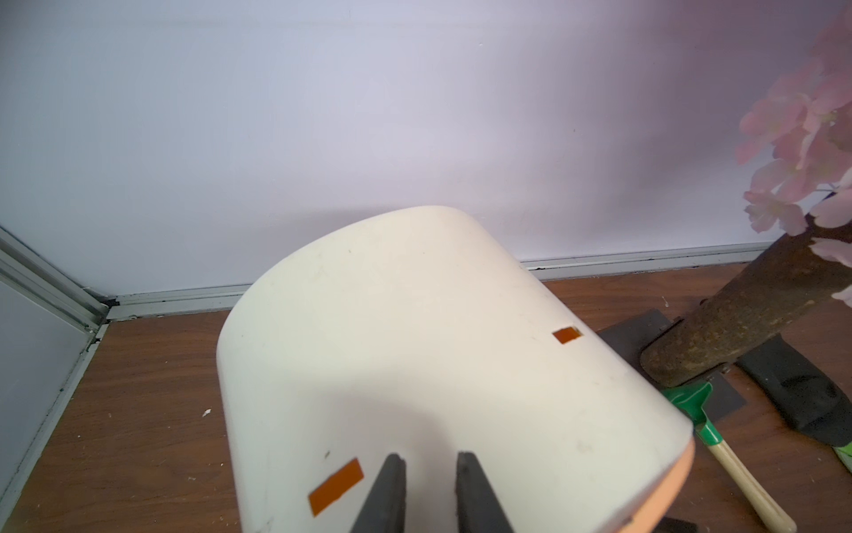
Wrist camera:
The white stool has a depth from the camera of 14 centimeters.
